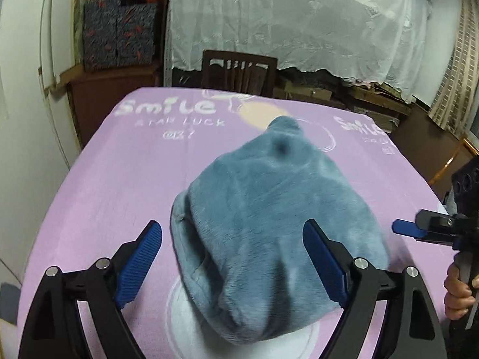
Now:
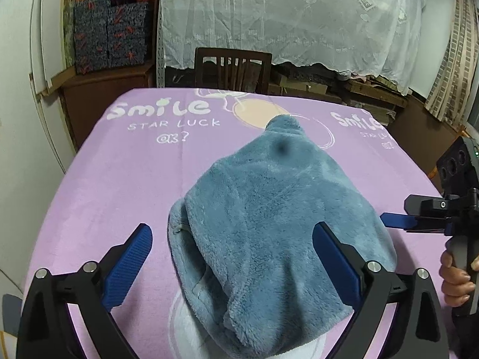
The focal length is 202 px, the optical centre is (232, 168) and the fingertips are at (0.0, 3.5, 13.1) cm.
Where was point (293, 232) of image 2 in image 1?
[289, 220]
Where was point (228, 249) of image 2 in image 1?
[227, 234]
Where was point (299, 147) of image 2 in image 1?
[298, 146]
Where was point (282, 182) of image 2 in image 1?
[280, 176]
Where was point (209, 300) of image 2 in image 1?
[207, 285]
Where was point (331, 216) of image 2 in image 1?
[326, 209]
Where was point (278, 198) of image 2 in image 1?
[276, 190]
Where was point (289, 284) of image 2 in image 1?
[283, 268]
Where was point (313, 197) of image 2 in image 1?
[309, 191]
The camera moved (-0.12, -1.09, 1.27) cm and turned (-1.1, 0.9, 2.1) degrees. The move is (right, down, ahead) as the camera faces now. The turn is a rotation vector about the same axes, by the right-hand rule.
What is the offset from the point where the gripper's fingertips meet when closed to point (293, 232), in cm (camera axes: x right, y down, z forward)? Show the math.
In image 1: (289, 220)
Lens distortion: too large to triangulate
Estimated depth ≈ 14.7 cm
Right of the camera ≈ 4.7 cm
Down from the camera ≈ 5.0 cm
From the fingertips = (right, down, depth) - fingertips = (4.7, 5.0, 14.7) - (0.0, 3.5, 13.1) = (4.7, 1.5, 1.6) cm
Between the fingers? no
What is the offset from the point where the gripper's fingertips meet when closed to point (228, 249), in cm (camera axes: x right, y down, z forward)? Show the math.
In image 1: (227, 234)
Lens distortion: too large to triangulate
Estimated depth ≈ 14.1 cm
Right of the camera ≈ -0.3 cm
Down from the camera ≈ 6.0 cm
From the fingertips = (right, down, depth) - fingertips = (-0.3, 6.0, 14.1) - (0.0, 3.5, 13.1) = (-0.3, 2.5, 1.0) cm
Between the fingers? no
